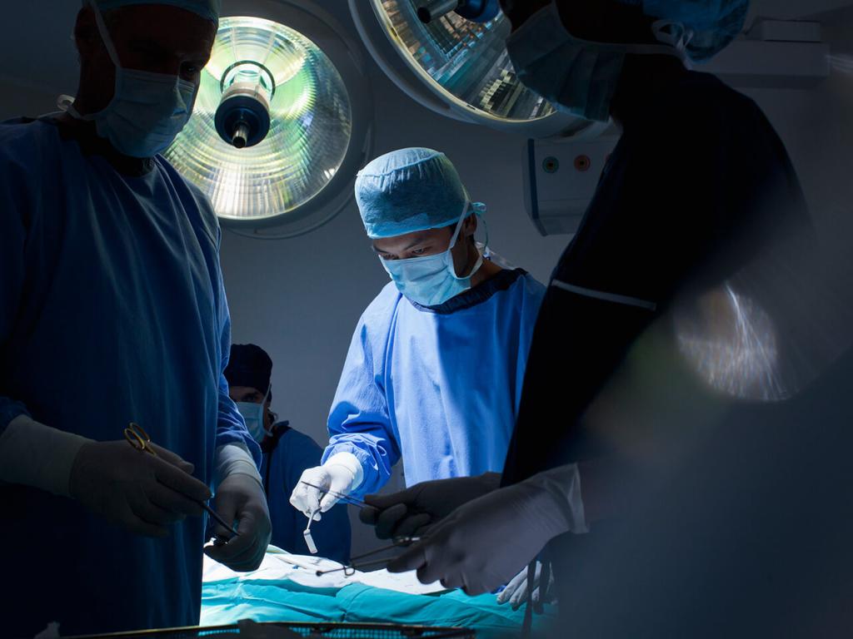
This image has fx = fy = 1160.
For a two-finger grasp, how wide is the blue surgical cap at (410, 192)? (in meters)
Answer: 0.21 m
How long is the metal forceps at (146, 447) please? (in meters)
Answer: 0.20 m
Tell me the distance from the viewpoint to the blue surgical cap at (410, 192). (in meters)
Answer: 2.23 m
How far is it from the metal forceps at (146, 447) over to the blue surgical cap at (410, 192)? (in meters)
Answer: 0.92 m
